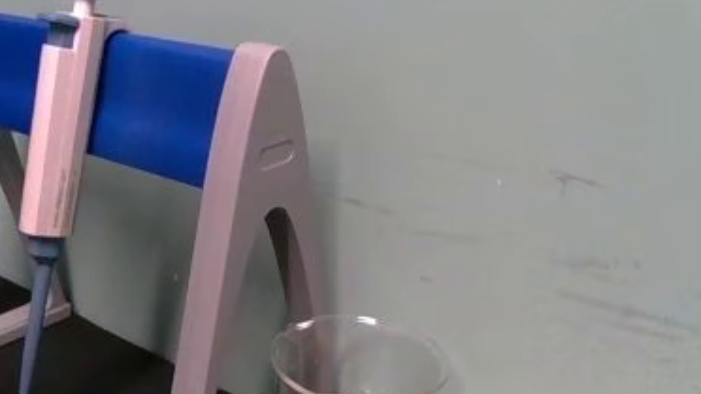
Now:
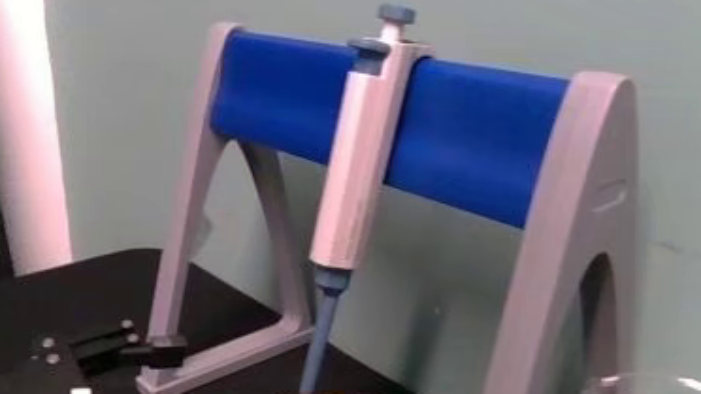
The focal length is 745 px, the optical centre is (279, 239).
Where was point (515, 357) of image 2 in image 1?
[202, 306]
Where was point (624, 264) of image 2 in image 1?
[304, 218]
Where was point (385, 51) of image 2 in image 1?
[75, 25]
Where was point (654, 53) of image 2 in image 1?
[328, 29]
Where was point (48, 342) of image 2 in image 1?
out of view
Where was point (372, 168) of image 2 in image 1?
[72, 138]
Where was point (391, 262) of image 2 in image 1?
[132, 234]
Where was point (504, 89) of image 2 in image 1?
[184, 60]
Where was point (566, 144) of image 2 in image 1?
[231, 108]
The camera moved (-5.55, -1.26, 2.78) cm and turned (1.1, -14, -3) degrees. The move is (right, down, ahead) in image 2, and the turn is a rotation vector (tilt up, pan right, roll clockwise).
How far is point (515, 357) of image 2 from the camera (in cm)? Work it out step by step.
Same point in image 1: (202, 306)
Lens distortion: small
Corrected for the turn = (202, 306) rotated by (-1.1, 14, 3) degrees = (381, 321)
Shift in x = 381 - 515 = -134 px
Pixels from centre = 381 - 279 = 102 px
Depth = (focal length * move right - pixels from centre * move ahead) / shift = (745 * (-5.55) - 102 * 2.78) / (-134) = (-4134.75 - 283.56) / (-134) = -4418.31 / (-134) = 33.0 cm
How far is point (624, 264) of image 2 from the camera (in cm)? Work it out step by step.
Same point in image 1: (304, 218)
Lens distortion: small
Corrected for the turn = (304, 218) rotated by (-1.1, 14, 3) degrees = (492, 238)
Shift in x = 492 - 624 = -132 px
Pixels from centre = 492 - 279 = 213 px
Depth = (focal length * move right - pixels from centre * move ahead) / shift = (745 * (-5.55) - 213 * 2.78) / (-132) = (-4134.75 - 592.14) / (-132) = -4726.89 / (-132) = 35.8 cm
